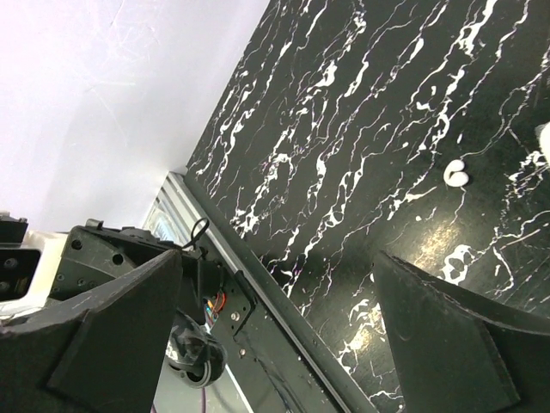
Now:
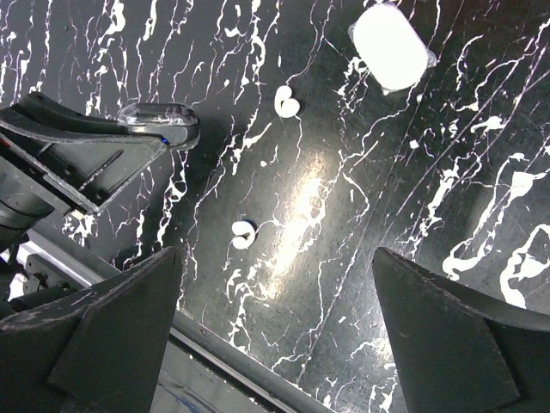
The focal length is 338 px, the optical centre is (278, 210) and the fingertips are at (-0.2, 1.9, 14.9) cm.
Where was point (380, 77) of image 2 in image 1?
out of view
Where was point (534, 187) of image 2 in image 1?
out of view
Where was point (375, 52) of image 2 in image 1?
out of view
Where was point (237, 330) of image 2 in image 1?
[348, 351]
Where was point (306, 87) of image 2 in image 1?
[478, 165]
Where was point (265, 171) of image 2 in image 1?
[417, 225]
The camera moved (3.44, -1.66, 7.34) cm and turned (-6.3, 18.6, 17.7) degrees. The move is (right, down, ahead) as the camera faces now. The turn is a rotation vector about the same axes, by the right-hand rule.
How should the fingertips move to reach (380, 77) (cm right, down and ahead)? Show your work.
Match in image 1: out of view, so can't triangulate
Estimated depth ≈ 26.4 cm
Right of the camera = (x - centre x) × depth / focal length = (380 - 278) × 26.4 / 338 = 8.0 cm
Down from the camera = (y - centre y) × depth / focal length = (77 - 210) × 26.4 / 338 = -10.4 cm
Offset = (right, down, depth) - fingertips = (8.0, -10.4, 26.4) - (-0.2, 1.9, 14.9) = (8.2, -12.3, 11.5) cm
Is that point where the fingertips would close? no
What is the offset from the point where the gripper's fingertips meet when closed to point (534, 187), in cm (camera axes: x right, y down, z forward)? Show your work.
Match in image 1: out of view, so can't triangulate
Estimated depth ≈ 23.9 cm
Right of the camera ≈ 18.4 cm
Down from the camera ≈ -1.7 cm
Offset = (right, down, depth) - fingertips = (18.4, -1.7, 23.9) - (-0.2, 1.9, 14.9) = (18.6, -3.6, 9.0) cm
Is that point where the fingertips would close? no
